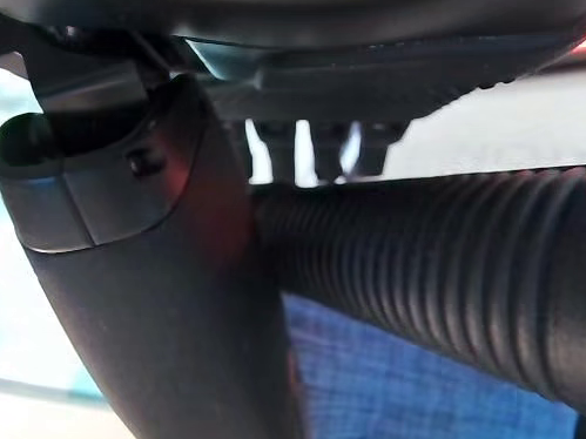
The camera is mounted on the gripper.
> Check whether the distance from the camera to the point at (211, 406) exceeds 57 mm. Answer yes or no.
yes
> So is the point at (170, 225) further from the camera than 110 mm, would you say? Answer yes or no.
no
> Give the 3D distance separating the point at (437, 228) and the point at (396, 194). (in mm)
15 mm
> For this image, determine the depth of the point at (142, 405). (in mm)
76 mm
